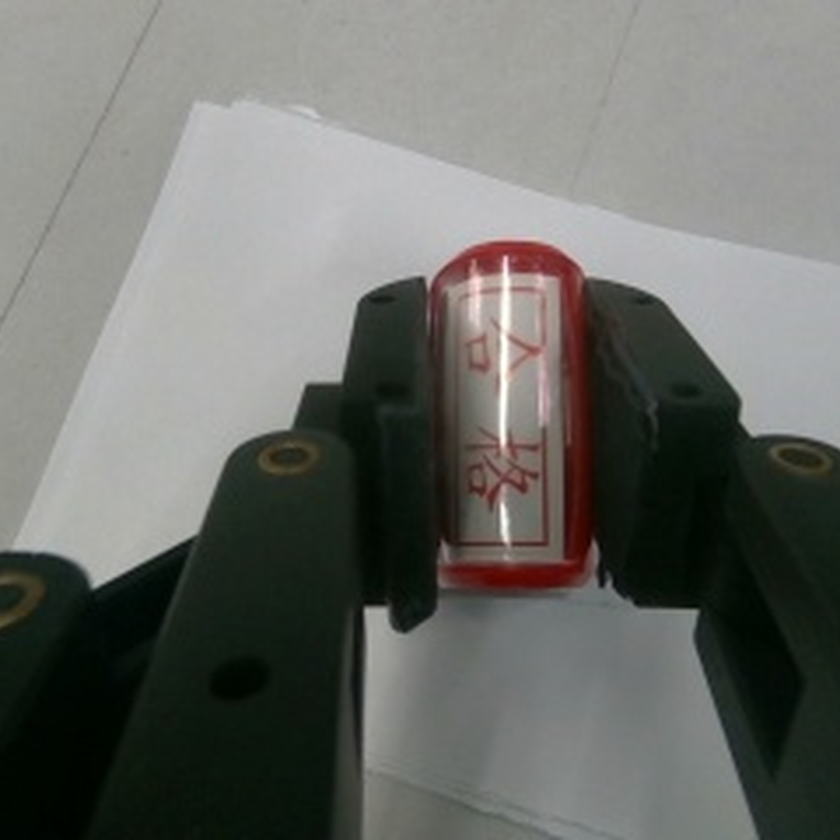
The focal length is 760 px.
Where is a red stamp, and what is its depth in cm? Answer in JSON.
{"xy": [509, 425], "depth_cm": 10.2}
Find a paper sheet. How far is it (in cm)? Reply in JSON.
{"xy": [831, 376], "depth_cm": 13.5}
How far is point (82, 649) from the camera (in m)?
0.062
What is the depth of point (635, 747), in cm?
12.3
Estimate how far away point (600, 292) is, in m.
0.110
